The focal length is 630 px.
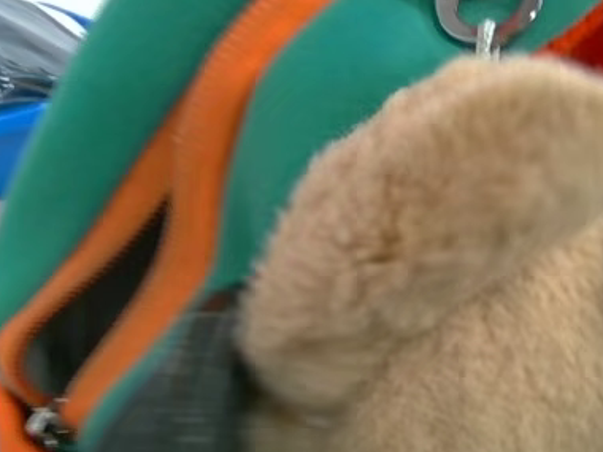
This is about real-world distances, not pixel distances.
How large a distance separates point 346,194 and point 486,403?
2.7cm

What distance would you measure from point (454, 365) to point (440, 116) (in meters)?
0.026

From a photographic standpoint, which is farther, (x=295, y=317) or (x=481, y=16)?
(x=481, y=16)

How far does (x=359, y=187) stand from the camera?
61 millimetres

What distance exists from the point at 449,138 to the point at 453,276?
1.4 cm

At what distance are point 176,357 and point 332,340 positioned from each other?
0.021 m

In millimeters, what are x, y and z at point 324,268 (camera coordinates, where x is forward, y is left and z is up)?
(63, -2, -4)

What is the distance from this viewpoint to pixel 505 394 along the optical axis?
65 millimetres

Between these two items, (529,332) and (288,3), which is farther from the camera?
(288,3)

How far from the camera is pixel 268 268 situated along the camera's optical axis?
72mm

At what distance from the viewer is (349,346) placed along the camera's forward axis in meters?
0.064

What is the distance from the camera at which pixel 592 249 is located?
2.80 inches

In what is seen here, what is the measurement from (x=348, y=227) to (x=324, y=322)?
0.033 ft

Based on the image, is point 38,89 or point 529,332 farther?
point 38,89

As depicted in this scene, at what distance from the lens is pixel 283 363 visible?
6.9 cm

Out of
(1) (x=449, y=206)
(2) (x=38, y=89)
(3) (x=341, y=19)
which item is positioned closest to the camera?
(1) (x=449, y=206)

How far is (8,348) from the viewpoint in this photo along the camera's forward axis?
152 millimetres

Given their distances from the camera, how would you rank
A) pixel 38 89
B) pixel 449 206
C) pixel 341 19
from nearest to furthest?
1. pixel 449 206
2. pixel 341 19
3. pixel 38 89

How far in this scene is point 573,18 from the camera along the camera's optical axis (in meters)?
0.098

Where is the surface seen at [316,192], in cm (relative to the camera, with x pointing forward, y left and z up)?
(6.6, -0.2, 0.3)

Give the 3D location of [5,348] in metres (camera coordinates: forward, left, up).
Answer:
(0.152, 0.069, -0.029)

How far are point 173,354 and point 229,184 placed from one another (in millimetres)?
42

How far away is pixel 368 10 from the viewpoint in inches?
3.87
